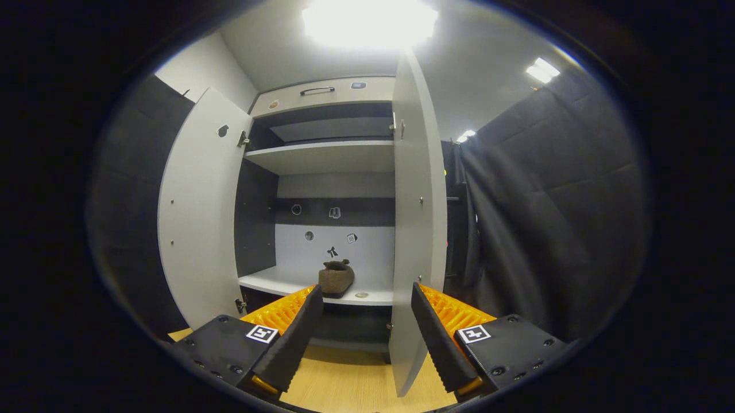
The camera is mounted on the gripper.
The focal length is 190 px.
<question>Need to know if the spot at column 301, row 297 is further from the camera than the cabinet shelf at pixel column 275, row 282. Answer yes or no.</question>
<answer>no</answer>
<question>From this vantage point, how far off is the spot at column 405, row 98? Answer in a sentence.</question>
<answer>Relative to the camera, the spot at column 405, row 98 sits at a depth of 0.261 m.</answer>
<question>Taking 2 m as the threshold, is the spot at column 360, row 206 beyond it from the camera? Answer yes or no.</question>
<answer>no</answer>
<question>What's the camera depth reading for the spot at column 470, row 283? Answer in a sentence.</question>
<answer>The spot at column 470, row 283 is at a depth of 1.014 m.</answer>
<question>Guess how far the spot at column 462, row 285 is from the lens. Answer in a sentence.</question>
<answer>The spot at column 462, row 285 lies at roughly 1.025 m from the camera.</answer>
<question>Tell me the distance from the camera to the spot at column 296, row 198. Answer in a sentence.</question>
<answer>From the look of it, the spot at column 296, row 198 is 0.772 m from the camera.</answer>
